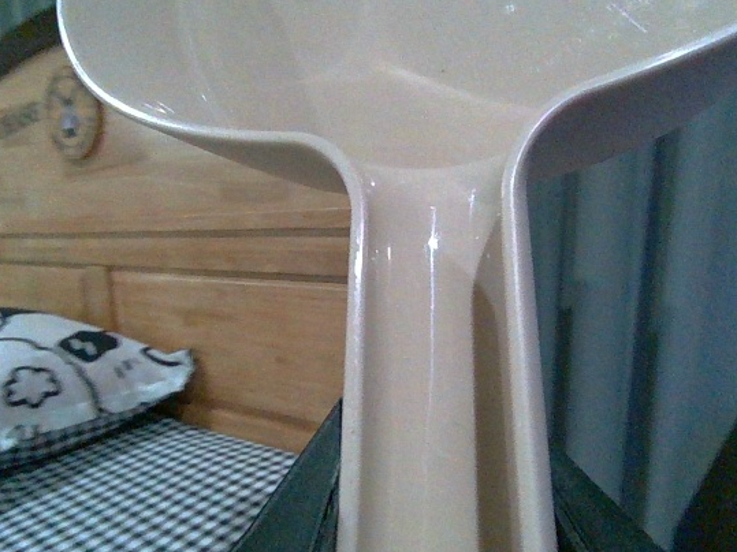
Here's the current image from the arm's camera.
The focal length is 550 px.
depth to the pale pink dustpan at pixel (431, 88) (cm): 19.2
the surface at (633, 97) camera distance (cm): 9.4
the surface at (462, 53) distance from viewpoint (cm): 19.1
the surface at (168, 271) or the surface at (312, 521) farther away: surface at (168, 271)
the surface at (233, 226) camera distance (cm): 78.7
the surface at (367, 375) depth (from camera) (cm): 8.8
